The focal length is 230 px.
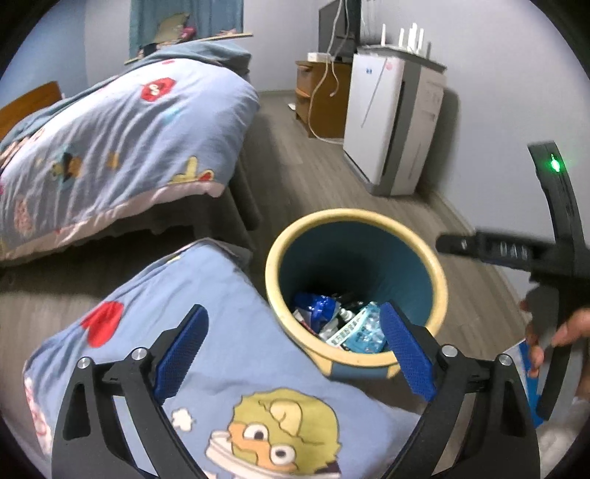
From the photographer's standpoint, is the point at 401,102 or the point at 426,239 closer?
the point at 401,102

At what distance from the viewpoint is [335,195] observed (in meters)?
0.880

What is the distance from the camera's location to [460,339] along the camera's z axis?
46.3 centimetres

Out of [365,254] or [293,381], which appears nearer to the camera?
[293,381]

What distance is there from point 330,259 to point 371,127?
0.640m

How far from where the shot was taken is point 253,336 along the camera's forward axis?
0.842ft

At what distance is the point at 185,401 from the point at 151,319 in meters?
0.125

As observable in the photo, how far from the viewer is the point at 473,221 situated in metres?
0.649

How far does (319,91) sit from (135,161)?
1.125 metres

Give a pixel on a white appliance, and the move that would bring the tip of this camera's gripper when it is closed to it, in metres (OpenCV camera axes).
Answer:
(391, 121), offset (0.336, -0.461, 0.529)

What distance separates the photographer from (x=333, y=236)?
1.292 ft

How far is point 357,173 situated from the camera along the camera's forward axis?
3.248 feet

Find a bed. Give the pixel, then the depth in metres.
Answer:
(121,139), 0.320 metres

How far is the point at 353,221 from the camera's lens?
380mm

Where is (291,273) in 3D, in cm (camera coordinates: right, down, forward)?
(-0.5, 5.0, 37.0)

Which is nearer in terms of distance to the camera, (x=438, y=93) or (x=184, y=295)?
(x=184, y=295)

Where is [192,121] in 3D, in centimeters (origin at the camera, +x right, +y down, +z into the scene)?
(-15.9, -18.9, 28.9)

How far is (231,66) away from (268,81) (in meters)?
2.425

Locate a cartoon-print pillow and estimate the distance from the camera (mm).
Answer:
[239,344], 249 mm

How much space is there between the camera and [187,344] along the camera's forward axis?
0.084m
